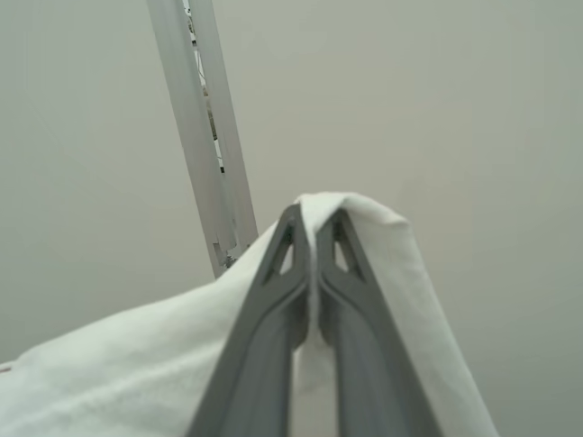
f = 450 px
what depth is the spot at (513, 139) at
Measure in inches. ~17.4 inches.
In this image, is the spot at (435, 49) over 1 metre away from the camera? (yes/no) No.
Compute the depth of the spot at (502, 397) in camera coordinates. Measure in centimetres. ~55.1 centimetres.
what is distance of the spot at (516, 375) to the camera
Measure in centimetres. ~53.5 centimetres.
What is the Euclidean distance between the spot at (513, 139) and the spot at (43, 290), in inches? ~28.0 inches.
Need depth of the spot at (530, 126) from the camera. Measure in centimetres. ~43.2 centimetres.
